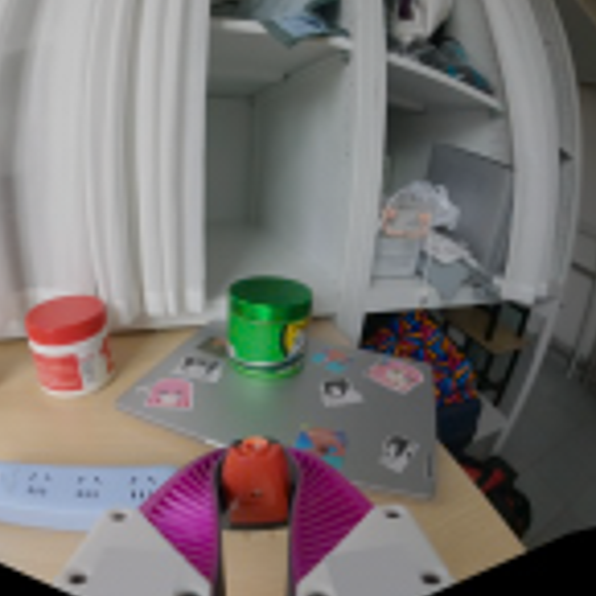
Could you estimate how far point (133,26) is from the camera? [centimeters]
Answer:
29.4 cm.
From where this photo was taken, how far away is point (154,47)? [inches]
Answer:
12.2 in.
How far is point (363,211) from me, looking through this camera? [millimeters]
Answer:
539 mm.
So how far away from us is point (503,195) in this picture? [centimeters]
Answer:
56.9 cm.
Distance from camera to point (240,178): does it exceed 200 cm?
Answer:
No.
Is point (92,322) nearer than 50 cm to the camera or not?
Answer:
Yes.
